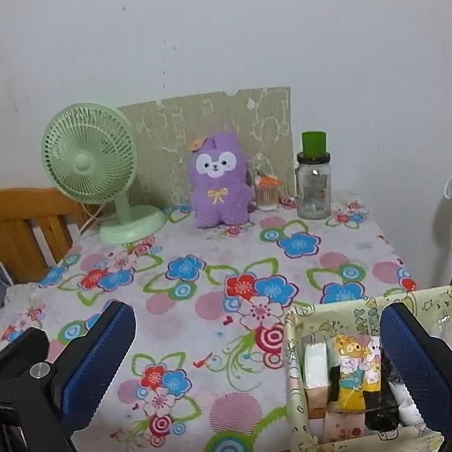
After a horizontal flip of the image, would the green lid sit on the right side of the green desk fan?
No.
If the photo were a map with north at the top, would the yellow cartoon pack be south of the green desk fan?
Yes.
To crop this photo so the green desk fan stays in but the yellow cartoon pack is cut off, which side should I trim from, right or left?
Right.
For a vector drawn from the purple plush toy to the green lid in image coordinates, does its horizontal component point right or left?
Right.
If this photo were printed on thin paper and held up to a light, would the yellow cartoon pack look to the right or left of the purple plush toy when seen from the front?
Right.
